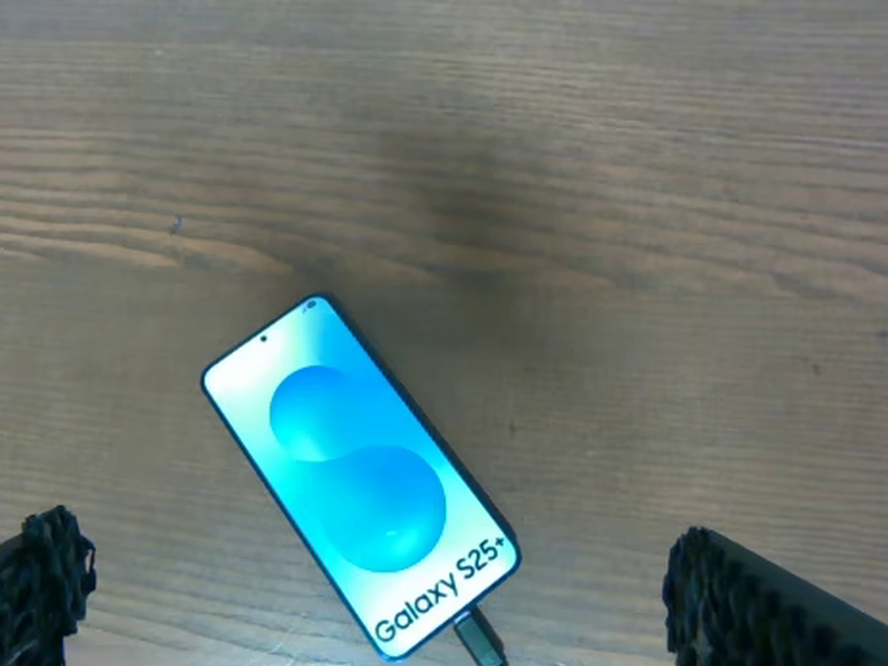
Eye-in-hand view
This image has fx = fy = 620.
Q1. Can you estimate how wide the phone actually is, in meters? Round it.
A1. approximately 0.07 m

Q2. Let me check the distance from the phone at x=402, y=529 to the thin connector at x=475, y=630. In meters, please. Round it.
A2. approximately 0.05 m

Q3. Can you tell how far the phone is from the camera, in meters? Round it.
A3. approximately 0.27 m

Q4. What would the phone measure tip to tip, in meters? Round it.
A4. approximately 0.15 m

